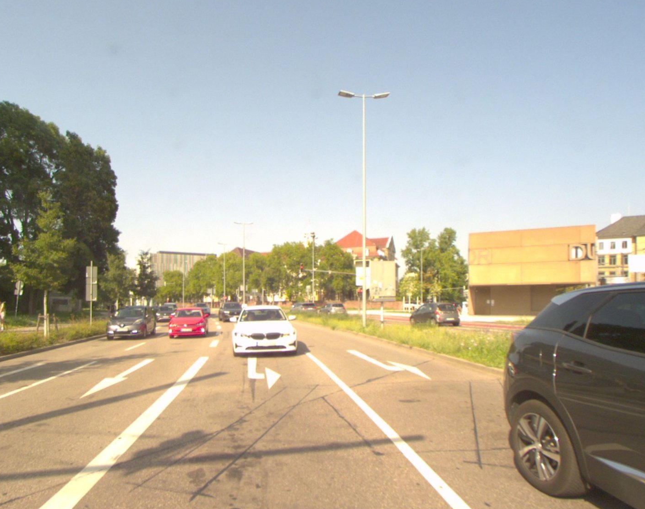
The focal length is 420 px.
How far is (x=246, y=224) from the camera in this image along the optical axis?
183 ft

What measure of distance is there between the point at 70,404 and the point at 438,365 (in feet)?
27.1

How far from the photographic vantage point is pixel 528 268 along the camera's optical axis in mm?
39186

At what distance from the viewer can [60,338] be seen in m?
15.9

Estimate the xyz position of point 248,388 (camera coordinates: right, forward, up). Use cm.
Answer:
(-147, 781, -262)

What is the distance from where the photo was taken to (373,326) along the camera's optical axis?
21.9 meters

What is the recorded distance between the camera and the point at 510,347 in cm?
402

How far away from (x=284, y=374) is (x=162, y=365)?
12.3ft

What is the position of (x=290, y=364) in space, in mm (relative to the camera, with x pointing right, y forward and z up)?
(-914, 10848, -2927)

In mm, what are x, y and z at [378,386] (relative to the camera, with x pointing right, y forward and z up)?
(1044, 8195, -2585)

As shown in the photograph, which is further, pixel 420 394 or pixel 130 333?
pixel 130 333

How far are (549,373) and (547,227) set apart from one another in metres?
39.7

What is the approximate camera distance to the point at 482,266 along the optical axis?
132 ft

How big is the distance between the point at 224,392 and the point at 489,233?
121ft

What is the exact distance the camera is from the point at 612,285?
29.2m

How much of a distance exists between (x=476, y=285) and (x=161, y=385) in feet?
119

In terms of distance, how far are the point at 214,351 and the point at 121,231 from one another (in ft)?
97.1

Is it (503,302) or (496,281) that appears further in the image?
(503,302)

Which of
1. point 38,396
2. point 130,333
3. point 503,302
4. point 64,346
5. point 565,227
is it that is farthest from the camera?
point 503,302

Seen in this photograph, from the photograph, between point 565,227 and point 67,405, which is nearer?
point 67,405

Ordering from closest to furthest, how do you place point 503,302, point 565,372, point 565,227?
point 565,372 < point 565,227 < point 503,302

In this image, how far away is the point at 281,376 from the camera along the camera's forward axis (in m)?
9.01

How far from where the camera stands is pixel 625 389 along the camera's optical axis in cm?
272
